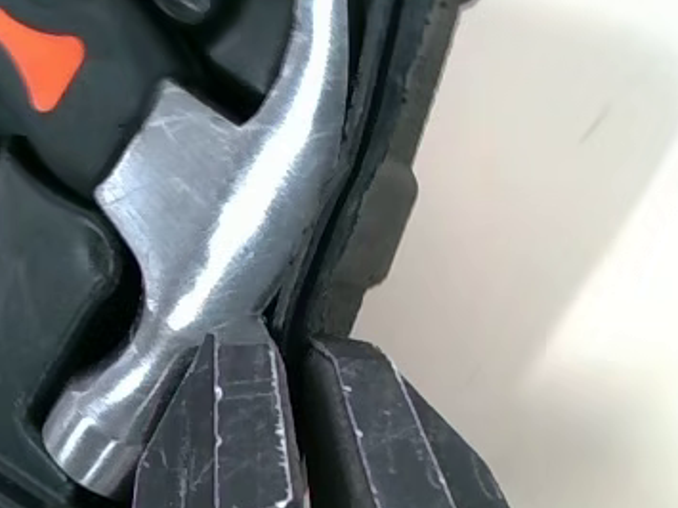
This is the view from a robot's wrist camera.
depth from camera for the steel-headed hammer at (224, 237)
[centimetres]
Estimated at 8.6 cm.
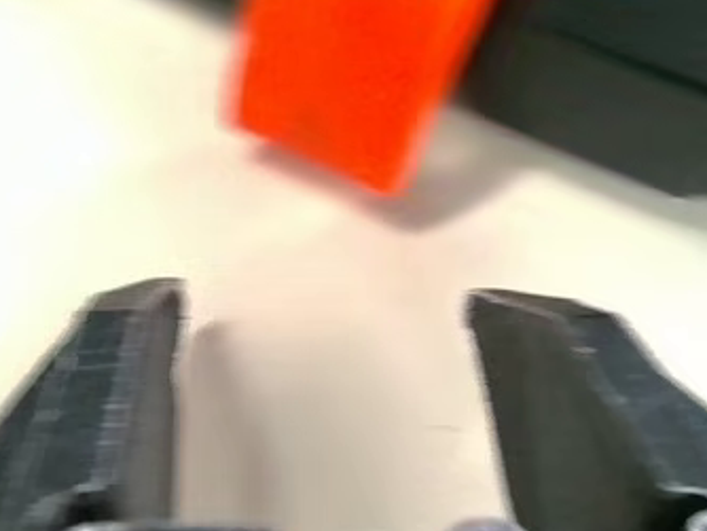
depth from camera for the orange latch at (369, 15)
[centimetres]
Estimated at 11.2 cm.
